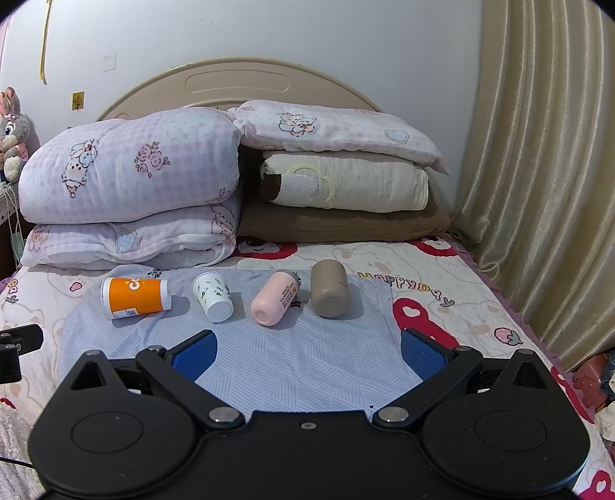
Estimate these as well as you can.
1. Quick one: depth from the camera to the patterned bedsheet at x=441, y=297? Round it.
67 cm
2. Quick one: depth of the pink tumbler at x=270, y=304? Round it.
50 cm
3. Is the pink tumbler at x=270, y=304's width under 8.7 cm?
Yep
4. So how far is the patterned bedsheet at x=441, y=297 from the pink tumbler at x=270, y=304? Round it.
44 cm
